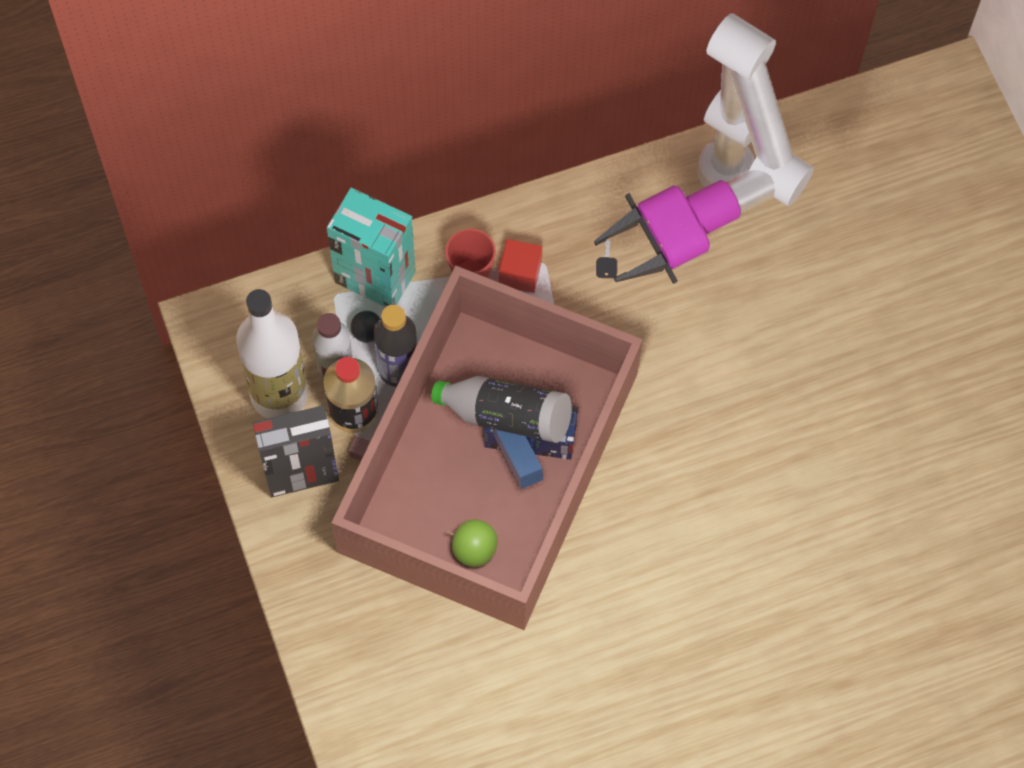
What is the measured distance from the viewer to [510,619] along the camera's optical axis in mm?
2975

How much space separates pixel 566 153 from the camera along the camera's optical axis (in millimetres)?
3800

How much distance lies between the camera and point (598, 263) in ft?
9.624

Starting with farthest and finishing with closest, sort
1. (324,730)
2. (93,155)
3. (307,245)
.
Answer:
(93,155) > (307,245) > (324,730)

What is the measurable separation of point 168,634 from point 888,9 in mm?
1654

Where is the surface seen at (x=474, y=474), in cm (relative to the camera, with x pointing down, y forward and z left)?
(11.7, 306.9, 4.9)

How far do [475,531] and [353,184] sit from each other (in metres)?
0.842

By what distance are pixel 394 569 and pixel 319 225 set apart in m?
0.886

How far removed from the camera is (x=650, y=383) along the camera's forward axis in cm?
312.3

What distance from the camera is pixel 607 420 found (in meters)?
2.982

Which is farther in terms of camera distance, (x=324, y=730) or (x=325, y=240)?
(x=325, y=240)

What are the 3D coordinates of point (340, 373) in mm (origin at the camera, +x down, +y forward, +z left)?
(-13, 2969, 215)

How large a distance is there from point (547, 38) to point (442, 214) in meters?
0.380

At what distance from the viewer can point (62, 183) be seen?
401.8 cm

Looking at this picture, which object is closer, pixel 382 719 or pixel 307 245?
pixel 382 719

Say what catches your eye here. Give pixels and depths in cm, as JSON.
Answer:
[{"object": "box", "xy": [372, 248], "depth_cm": 300.2}]

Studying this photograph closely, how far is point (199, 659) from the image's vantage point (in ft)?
12.171

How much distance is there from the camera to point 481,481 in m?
3.066
